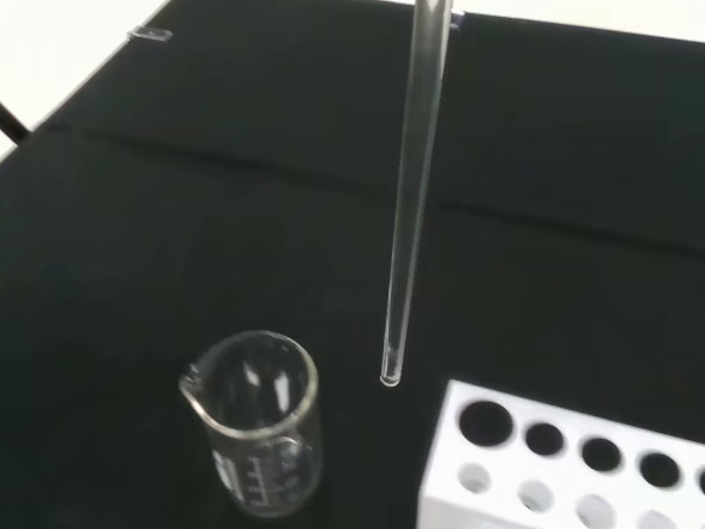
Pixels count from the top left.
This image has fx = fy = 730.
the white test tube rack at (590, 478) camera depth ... 369 millimetres
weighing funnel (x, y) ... Not in view
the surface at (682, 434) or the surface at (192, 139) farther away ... The surface at (192, 139)
